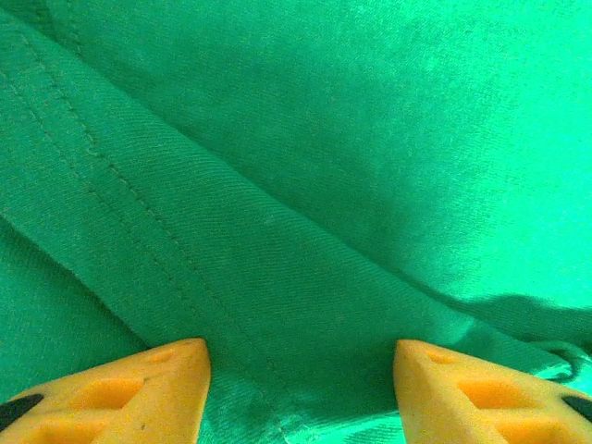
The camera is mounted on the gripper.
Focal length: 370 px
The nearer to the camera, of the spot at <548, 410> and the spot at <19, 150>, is the spot at <548, 410>.
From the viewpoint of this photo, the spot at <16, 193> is 8 centimetres away.
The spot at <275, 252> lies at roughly 9 centimetres from the camera.
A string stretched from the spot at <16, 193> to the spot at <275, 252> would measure 6 centimetres.
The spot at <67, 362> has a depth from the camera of 9 centimetres.
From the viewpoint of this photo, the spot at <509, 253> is 10 centimetres away.
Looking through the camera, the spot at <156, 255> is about 9 centimetres away.
